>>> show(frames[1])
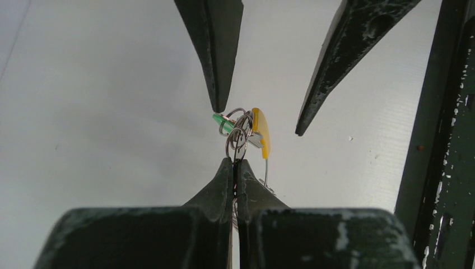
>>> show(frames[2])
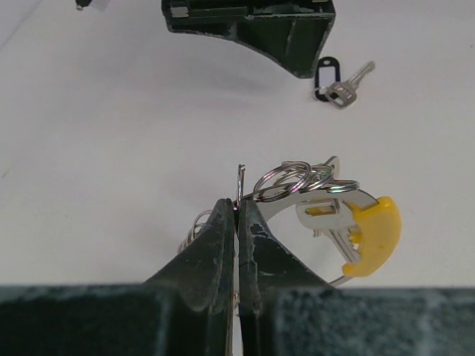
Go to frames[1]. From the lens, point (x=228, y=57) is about 139 millimeters away.
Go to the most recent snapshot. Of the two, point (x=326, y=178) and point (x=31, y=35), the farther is point (x=31, y=35).
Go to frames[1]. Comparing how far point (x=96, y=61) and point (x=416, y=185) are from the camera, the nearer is point (x=416, y=185).
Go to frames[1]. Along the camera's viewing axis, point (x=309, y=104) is 126 millimeters out.
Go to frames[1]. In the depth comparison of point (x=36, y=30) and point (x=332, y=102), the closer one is point (x=332, y=102).
